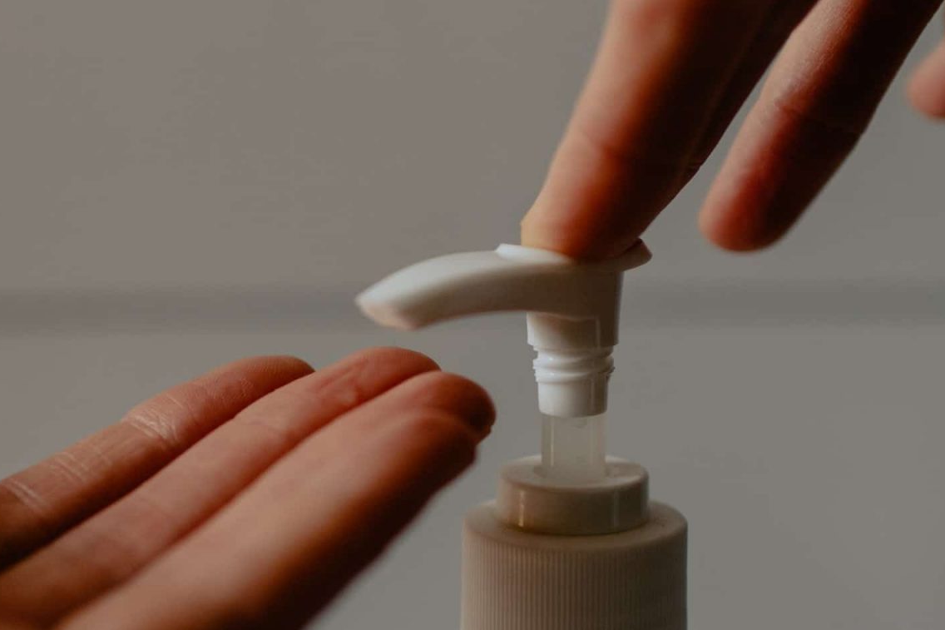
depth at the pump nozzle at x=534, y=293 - 24.7 centimeters.
